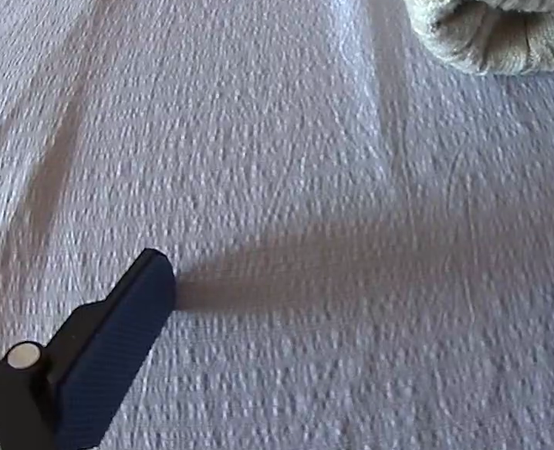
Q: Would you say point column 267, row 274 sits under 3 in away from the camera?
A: no
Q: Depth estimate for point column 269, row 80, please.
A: 6.1 in
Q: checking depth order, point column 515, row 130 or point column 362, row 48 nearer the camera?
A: point column 515, row 130
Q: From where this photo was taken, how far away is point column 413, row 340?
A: 4.5 in
